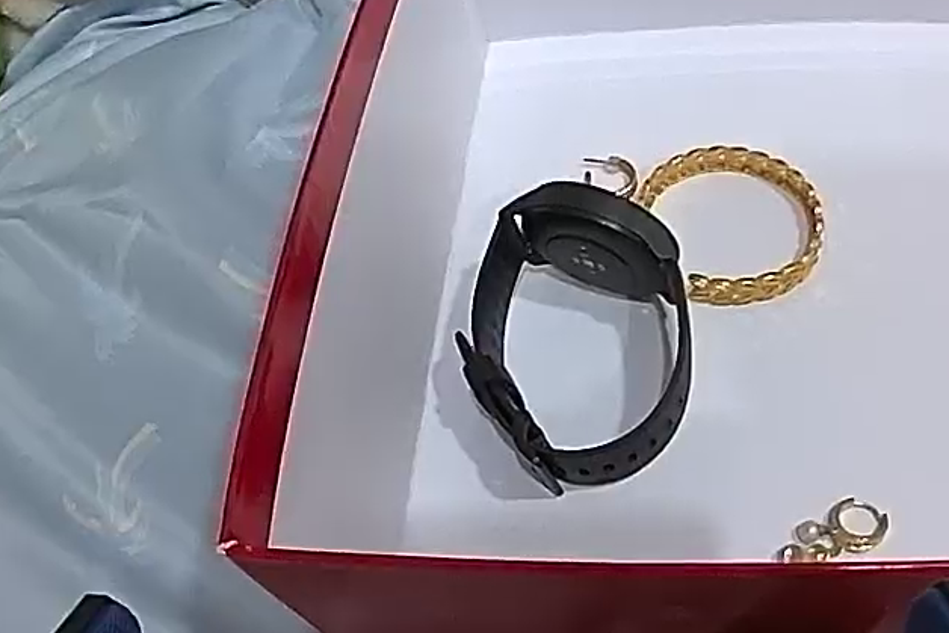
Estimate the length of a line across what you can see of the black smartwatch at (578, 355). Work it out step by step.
Physical size: about 8.1 cm
Edges: (547, 184), (602, 484)
Size in pixels = sqrt((602 - 547)^2 + (484 - 184)^2) = 305 px
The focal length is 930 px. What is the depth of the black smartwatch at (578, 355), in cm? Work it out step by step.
Distance from the camera = focal length * physical size / size in pixels = 930 * 8.1 / 305 = 24.7 cm
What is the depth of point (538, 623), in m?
0.165
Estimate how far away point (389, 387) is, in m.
0.239
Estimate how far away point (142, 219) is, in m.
0.325
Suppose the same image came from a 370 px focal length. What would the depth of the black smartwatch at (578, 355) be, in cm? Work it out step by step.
Distance from the camera = focal length * physical size / size in pixels = 370 * 8.1 / 305 = 9.8 cm
